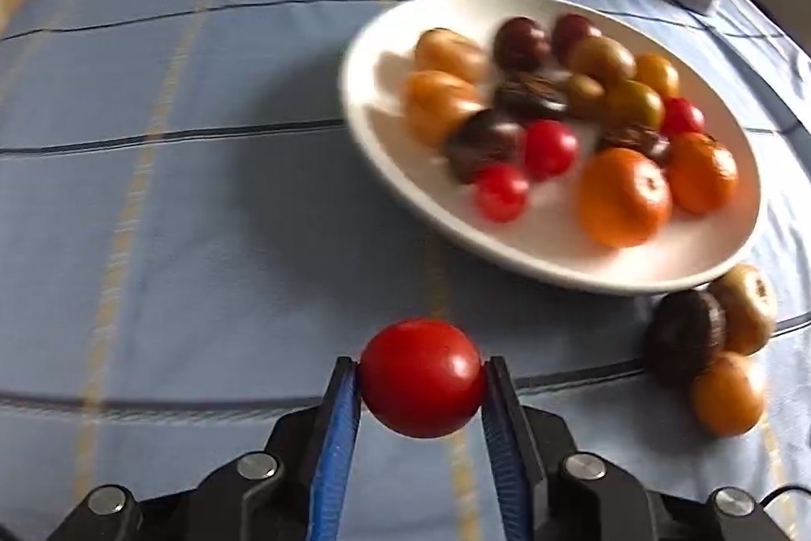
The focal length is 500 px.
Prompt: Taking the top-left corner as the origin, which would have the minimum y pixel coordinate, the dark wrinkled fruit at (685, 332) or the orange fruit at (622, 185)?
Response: the orange fruit

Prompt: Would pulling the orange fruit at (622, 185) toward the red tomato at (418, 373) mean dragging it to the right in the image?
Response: no

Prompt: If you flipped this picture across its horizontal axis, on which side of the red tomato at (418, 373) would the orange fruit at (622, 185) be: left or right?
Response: right

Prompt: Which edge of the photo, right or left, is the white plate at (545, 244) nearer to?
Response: right

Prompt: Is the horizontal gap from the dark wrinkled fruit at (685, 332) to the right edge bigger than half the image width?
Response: no

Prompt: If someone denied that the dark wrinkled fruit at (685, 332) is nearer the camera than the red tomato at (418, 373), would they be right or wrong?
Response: right

